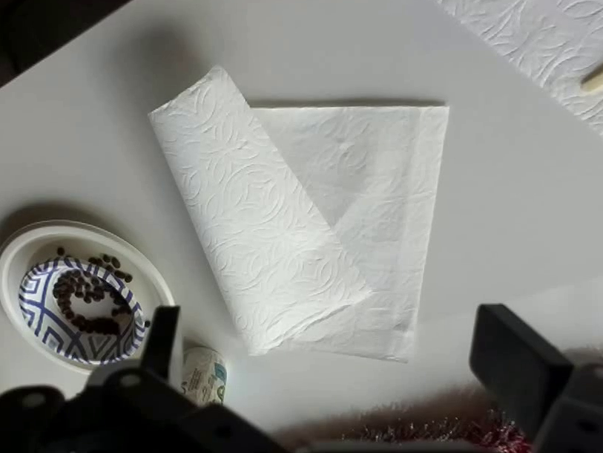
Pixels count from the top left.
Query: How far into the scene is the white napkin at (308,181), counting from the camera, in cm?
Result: ~51.2 cm
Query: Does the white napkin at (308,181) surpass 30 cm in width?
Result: No
